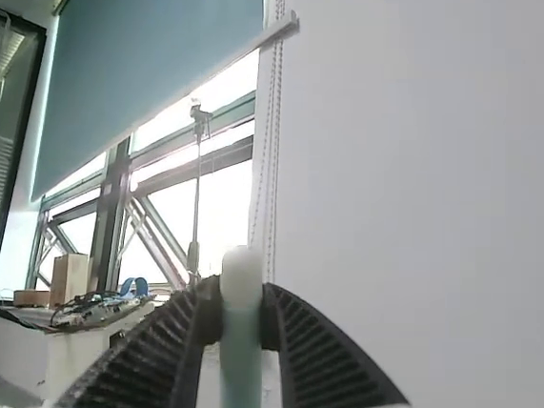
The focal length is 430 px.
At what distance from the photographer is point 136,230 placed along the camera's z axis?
5.088 feet

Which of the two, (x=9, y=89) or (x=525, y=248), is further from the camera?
(x=9, y=89)

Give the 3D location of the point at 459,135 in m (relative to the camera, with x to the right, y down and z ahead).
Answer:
(0.222, -0.081, 0.511)

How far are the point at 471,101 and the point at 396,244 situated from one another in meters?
0.19

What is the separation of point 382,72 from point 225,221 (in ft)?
2.12

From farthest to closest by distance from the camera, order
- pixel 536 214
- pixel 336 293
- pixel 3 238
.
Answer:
pixel 3 238
pixel 336 293
pixel 536 214

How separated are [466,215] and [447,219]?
0.02 meters

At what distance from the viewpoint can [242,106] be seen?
3.916 ft

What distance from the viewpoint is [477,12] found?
52.3cm

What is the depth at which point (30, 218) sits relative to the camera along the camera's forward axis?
7.995 feet

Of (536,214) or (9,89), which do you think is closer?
(536,214)

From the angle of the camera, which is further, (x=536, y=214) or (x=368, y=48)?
(x=368, y=48)

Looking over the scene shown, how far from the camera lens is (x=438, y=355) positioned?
47.9 cm

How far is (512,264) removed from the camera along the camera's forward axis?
444mm

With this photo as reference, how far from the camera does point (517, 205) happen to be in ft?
1.48

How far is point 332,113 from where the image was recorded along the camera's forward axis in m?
0.67

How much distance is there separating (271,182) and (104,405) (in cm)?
67.0

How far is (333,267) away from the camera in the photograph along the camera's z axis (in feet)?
2.00

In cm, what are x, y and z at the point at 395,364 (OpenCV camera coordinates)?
(14.7, 19.0, 51.3)

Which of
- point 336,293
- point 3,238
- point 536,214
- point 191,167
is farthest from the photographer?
point 3,238

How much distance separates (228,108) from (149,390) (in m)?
1.21

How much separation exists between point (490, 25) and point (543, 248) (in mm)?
268

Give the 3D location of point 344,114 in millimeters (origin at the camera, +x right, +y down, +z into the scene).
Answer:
(109, -135, 648)
